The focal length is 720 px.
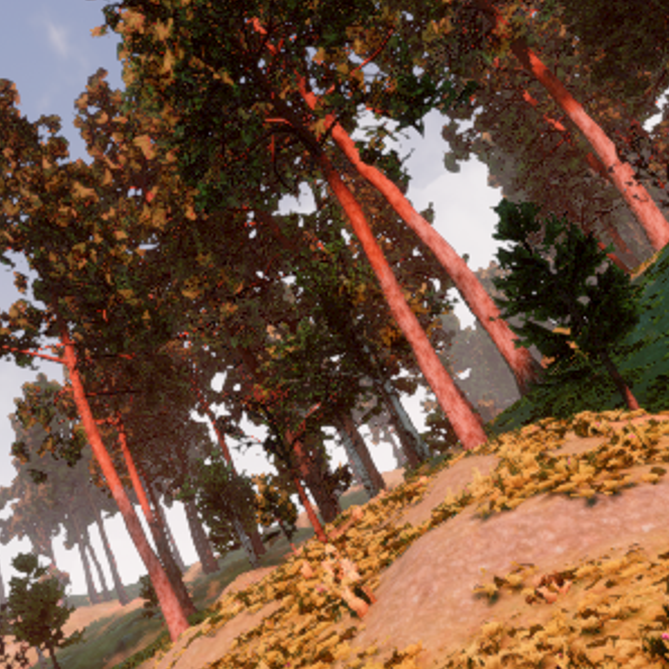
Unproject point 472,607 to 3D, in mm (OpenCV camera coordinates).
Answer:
(1507, 3202, 8653)

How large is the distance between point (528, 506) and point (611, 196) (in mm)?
65357

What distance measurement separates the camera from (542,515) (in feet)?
31.6

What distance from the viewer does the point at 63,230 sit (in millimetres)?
34119

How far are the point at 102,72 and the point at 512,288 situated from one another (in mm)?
42706

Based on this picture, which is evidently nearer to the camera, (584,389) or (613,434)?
(613,434)

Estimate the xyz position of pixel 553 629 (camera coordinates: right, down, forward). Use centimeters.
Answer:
(204, 291, 741)

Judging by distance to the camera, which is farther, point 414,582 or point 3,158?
point 3,158

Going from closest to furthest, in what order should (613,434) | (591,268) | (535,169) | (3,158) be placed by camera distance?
(613,434), (591,268), (3,158), (535,169)

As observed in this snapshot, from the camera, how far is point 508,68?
219ft

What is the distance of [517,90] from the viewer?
71543 millimetres

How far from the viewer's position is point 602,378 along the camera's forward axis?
2439 cm

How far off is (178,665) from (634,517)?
1058cm

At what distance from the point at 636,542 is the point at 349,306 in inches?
1061

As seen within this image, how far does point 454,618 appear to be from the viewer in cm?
863

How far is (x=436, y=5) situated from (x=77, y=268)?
26.3m

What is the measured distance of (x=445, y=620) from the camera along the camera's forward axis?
867cm

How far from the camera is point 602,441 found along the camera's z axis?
13.0 metres

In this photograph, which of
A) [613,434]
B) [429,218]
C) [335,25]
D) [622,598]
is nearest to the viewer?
[622,598]

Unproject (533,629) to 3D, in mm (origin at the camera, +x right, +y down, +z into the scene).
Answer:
(1887, 2977, 7541)

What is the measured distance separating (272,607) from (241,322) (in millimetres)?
50658

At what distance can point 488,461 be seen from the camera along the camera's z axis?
14917 millimetres
